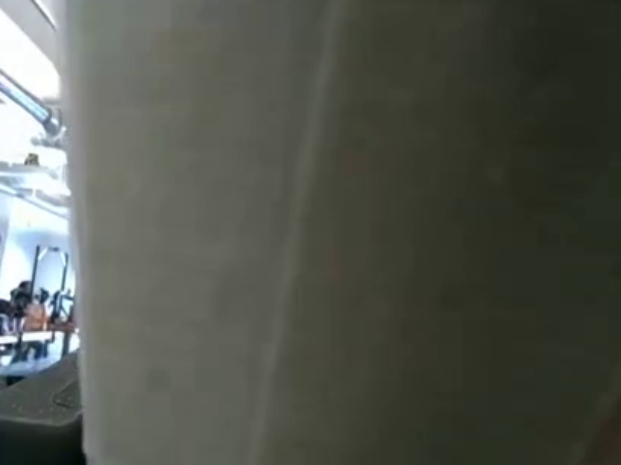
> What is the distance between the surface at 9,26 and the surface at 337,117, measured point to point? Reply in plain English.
roughly 13.5 ft
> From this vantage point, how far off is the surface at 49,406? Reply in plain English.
Maybe 0.2 ft.
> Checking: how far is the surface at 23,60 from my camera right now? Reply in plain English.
Depth: 11.9 ft.
